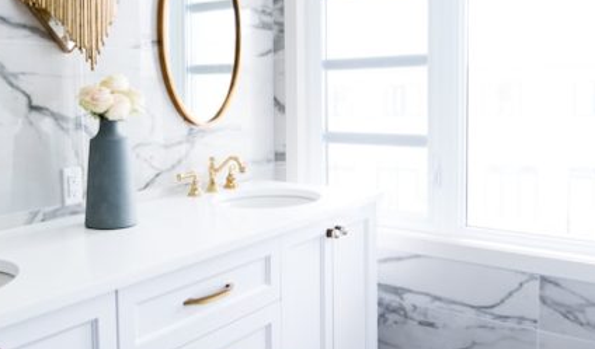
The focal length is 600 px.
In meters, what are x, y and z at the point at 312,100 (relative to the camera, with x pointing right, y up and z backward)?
(0.05, 0.34, -2.79)

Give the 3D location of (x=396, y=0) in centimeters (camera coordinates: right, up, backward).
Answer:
(39, 73, -258)

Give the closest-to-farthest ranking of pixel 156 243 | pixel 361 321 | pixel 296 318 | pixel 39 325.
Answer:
pixel 39 325 → pixel 156 243 → pixel 296 318 → pixel 361 321

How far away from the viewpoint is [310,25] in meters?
2.76

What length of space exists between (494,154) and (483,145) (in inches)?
2.1

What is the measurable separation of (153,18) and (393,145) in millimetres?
1149

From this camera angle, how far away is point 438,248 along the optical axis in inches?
98.1

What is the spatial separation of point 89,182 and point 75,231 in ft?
0.48

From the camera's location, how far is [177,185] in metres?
2.27

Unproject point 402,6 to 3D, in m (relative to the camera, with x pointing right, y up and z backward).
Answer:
(0.41, 0.70, -2.57)

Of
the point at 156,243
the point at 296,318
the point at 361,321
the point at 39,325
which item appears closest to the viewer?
the point at 39,325

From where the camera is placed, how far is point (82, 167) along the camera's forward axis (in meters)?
1.85

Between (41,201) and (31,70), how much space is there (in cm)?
40

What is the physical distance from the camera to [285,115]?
2.79 metres

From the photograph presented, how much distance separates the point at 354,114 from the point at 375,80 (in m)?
0.17

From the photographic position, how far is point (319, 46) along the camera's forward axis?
2.76 meters

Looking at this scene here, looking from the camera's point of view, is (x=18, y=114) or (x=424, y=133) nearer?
(x=18, y=114)

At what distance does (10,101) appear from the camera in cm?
162

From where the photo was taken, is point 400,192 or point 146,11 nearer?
point 146,11

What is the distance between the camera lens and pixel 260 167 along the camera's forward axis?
275cm

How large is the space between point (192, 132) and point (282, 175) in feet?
2.05

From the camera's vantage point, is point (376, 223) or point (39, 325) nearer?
point (39, 325)

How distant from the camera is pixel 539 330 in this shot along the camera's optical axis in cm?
235
